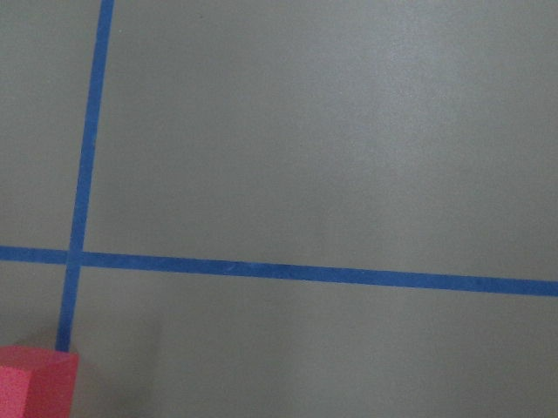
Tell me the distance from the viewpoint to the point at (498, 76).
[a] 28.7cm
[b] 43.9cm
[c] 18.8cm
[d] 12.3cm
[a]
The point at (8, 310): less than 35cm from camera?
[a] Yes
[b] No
[a]
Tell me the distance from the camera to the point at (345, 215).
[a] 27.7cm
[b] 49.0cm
[a]
